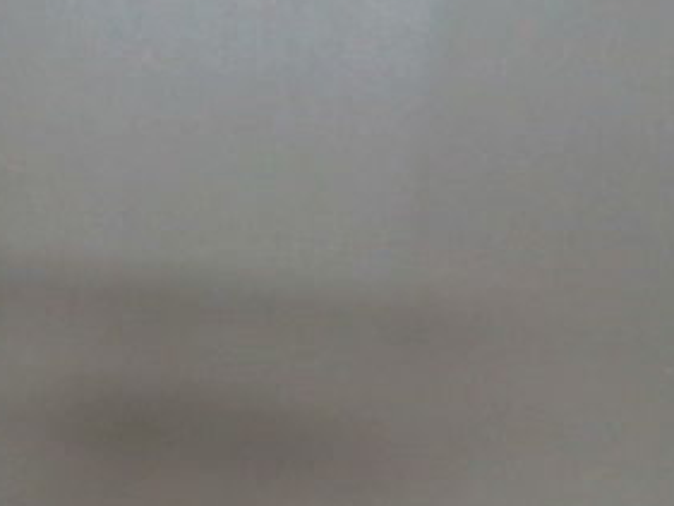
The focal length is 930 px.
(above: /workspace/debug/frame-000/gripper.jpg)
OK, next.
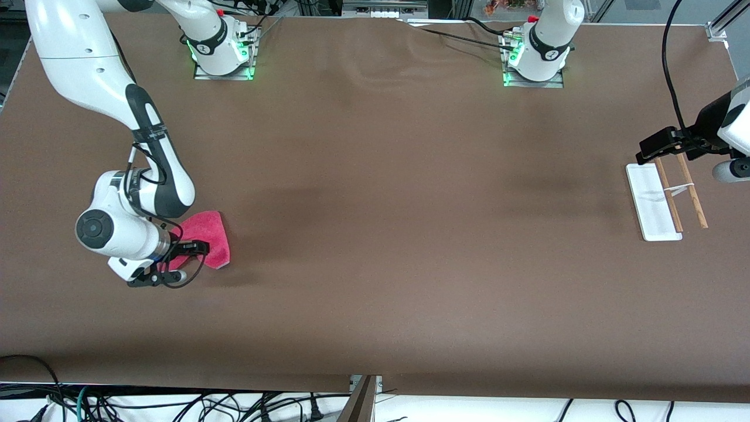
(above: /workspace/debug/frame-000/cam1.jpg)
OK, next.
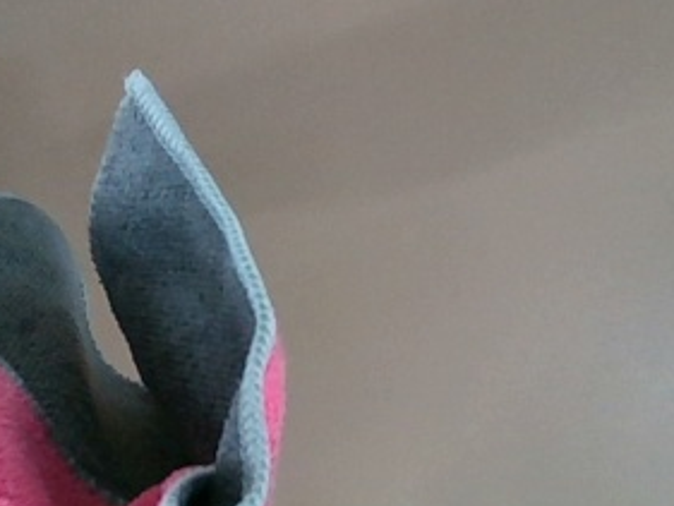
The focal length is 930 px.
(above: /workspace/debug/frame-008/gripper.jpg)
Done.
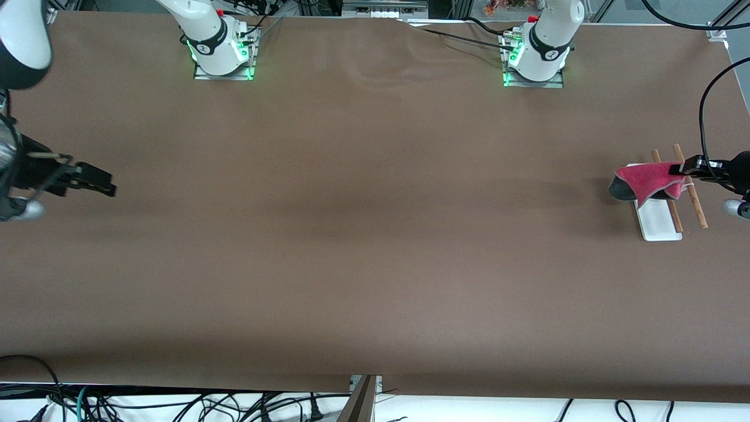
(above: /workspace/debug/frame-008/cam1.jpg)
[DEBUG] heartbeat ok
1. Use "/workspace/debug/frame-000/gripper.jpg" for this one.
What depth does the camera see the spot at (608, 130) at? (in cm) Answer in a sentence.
Measured from the camera, the spot at (608, 130) is 58.2 centimeters away.
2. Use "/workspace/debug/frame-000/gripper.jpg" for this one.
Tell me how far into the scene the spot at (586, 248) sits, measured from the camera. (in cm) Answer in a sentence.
Seen from the camera, the spot at (586, 248) lies at a depth of 59.3 centimeters.
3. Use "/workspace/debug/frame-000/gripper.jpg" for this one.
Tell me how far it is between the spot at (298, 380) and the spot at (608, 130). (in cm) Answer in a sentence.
The vector from the spot at (298, 380) to the spot at (608, 130) has a length of 24.3 centimeters.
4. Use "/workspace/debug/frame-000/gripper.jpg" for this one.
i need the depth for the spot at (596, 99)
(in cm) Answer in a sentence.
The estimated depth of the spot at (596, 99) from the camera is 57.8 centimeters.
